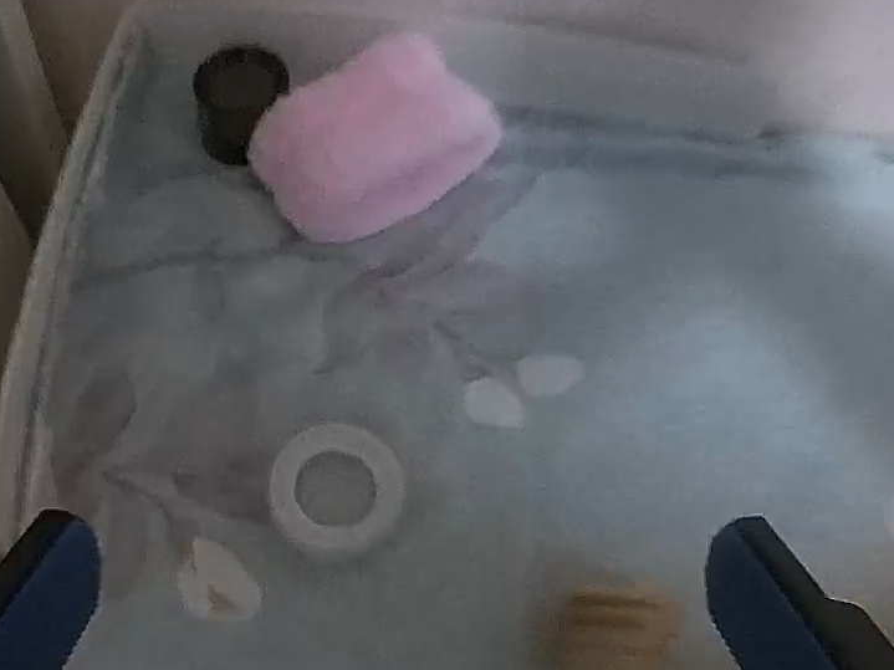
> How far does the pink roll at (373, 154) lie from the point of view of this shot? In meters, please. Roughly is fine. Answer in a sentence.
The distance between the lens and the pink roll at (373, 154) is 0.26 meters.
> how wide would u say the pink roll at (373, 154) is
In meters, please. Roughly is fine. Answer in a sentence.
In reality, the pink roll at (373, 154) is 0.08 meters wide.
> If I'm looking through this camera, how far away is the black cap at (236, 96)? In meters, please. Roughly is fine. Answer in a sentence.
The distance between the lens and the black cap at (236, 96) is 0.27 meters.
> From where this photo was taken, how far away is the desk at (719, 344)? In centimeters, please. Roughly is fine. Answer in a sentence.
The estimated depth of the desk at (719, 344) from the camera is 28 centimeters.
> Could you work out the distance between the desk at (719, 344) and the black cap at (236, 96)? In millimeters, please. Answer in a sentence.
The 3D distance between the desk at (719, 344) and the black cap at (236, 96) comes to 204 millimeters.
